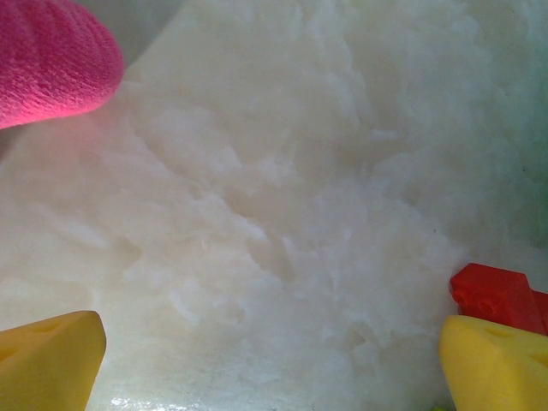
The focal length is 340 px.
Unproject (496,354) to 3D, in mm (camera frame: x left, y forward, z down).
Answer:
(-50, 72, 32)

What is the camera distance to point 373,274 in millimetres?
177

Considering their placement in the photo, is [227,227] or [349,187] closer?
[227,227]

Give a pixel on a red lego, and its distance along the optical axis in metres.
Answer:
(501, 295), 0.168 metres

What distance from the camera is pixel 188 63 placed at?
0.467ft

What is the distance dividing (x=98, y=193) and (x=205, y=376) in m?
0.09

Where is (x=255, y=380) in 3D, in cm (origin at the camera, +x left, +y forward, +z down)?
(0.6, 15.8, 8.1)

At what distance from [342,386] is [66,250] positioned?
0.15 m

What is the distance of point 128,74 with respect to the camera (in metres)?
0.14

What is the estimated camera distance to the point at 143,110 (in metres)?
0.14

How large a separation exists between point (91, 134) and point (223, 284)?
82 millimetres

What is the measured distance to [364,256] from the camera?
17.5 cm

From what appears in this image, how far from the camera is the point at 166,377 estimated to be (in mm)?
144

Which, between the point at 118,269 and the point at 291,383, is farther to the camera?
the point at 291,383

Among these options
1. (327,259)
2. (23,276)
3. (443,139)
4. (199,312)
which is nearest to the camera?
(23,276)

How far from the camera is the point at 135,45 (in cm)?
13.5

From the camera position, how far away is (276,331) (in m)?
0.16

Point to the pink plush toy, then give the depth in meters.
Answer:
[51,60], 0.085 meters

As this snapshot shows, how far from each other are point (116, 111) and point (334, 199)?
105 mm
